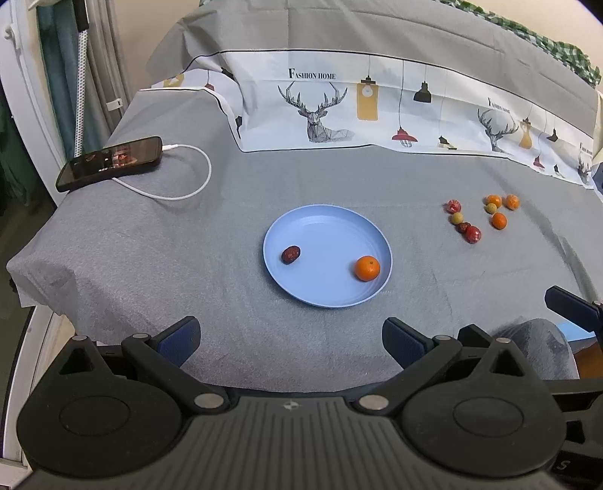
Q1. So how far is the grey cloth at [151, 264] from the spot at [229, 321]? Use a full sentence.
A1. Taking depth into account, the grey cloth at [151, 264] and the spot at [229, 321] are 0.113 metres apart.

Q2. Estimate how far from the lens the spot at [229, 321] is. Use a full sentence.
A2. Looking through the camera, the spot at [229, 321] is about 0.320 metres away.

Q3. Check whether the distance from the camera to the grey cloth at [151, 264] exceeds 0.12 metres. Reply YES or NO.
A3. YES

Q4. In terms of distance to the camera, which is greater: the phone at [109, 163] or the spot at [282, 109]? Use a full sentence.
A4. When the phone at [109, 163] and the spot at [282, 109] are compared by camera distance, the farther is the spot at [282, 109].

Q5. How much distance separates the camera from the spot at [93, 297]? Use a full sentence.
A5. In this image, the depth of the spot at [93, 297] is roughly 0.226 metres.

Q6. how far is the phone at [109, 163] from the spot at [191, 153] in real life
Use a full sentence.
A6. distance from the spot at [191, 153] to the phone at [109, 163] is roughly 0.127 metres

Q7. Compute the depth of the spot at [191, 153] in camera coordinates. Use a full sentence.
A7. The range from the camera to the spot at [191, 153] is 0.385 metres.

Q8. How much distance lies between the spot at [93, 297] and the spot at [282, 109], point to point? Use a full sentence.
A8. Measured point to point, the spot at [93, 297] and the spot at [282, 109] are 0.627 metres apart.

